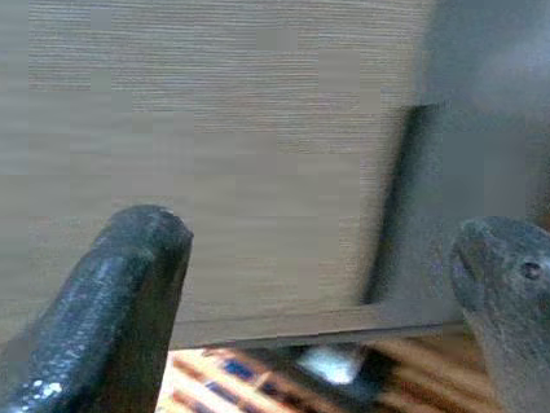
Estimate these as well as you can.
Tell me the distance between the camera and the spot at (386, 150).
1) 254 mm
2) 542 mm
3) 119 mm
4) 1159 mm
1)
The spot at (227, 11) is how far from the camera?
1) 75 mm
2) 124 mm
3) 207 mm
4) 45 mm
3)
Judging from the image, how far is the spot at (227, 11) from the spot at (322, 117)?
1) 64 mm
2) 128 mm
1)
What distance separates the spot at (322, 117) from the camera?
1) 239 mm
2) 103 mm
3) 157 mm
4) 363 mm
1)
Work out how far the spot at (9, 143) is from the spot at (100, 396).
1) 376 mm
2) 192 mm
2)
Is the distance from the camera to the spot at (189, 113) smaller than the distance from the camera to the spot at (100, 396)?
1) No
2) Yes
1)
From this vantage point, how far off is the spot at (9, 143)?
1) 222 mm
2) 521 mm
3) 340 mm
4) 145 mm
1)
